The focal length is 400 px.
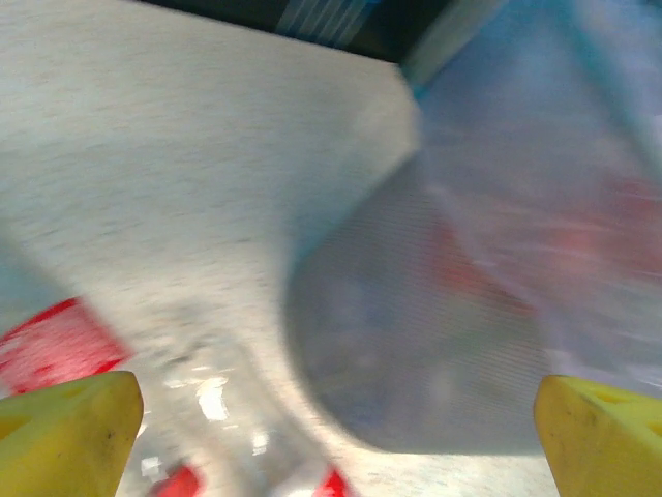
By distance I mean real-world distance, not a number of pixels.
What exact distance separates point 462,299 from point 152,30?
16.00 inches

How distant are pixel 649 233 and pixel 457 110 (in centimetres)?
8.9

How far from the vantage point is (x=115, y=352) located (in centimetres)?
21.5

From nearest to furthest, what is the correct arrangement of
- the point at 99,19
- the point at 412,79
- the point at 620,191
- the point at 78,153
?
the point at 620,191 → the point at 78,153 → the point at 99,19 → the point at 412,79

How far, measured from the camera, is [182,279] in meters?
0.313

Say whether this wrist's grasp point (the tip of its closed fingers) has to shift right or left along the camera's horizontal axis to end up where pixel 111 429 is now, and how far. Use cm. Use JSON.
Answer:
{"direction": "left", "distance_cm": 4.7}

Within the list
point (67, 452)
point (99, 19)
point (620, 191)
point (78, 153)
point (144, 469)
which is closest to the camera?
point (67, 452)

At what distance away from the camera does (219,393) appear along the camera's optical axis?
285 millimetres

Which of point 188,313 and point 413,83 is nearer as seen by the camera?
point 188,313

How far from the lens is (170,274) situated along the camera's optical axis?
12.14 inches

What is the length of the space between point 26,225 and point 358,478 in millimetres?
307

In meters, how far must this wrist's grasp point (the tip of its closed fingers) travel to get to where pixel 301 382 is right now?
0.251

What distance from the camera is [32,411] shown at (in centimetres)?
7.1

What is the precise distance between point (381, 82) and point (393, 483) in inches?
21.54

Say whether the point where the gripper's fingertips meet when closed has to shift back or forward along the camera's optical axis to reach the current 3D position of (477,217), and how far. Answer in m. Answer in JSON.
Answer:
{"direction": "forward", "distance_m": 0.085}

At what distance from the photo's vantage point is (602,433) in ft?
0.232

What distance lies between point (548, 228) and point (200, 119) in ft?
1.114

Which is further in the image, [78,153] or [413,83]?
[413,83]

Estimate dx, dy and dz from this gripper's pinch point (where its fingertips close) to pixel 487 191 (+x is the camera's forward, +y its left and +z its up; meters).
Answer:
(0.080, -0.066, 0.059)

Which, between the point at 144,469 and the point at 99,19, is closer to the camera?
the point at 144,469

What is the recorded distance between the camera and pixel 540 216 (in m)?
0.160

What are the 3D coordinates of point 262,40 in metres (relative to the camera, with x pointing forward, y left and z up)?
(0.507, 0.087, 0.262)

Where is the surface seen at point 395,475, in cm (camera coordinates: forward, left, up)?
(34.0, -5.5, -19.4)

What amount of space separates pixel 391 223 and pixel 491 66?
0.363 feet

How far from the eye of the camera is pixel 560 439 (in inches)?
3.28

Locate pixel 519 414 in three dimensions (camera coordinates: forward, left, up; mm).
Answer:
(215, -102, -90)

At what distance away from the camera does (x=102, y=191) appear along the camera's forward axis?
0.307m
